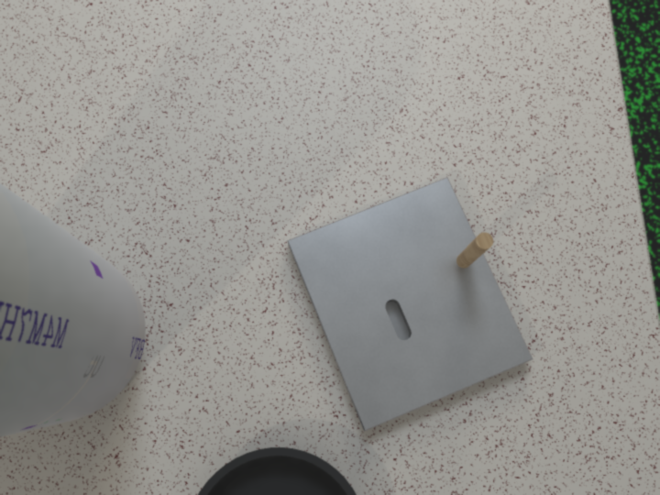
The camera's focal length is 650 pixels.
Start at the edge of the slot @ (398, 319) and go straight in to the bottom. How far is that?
8 mm
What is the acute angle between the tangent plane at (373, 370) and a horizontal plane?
0°
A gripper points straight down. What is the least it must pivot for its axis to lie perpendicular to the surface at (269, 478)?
0°
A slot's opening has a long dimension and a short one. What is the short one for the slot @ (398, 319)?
7 mm
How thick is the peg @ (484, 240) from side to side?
7 mm
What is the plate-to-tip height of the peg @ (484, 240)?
45 mm
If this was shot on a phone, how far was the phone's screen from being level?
12°
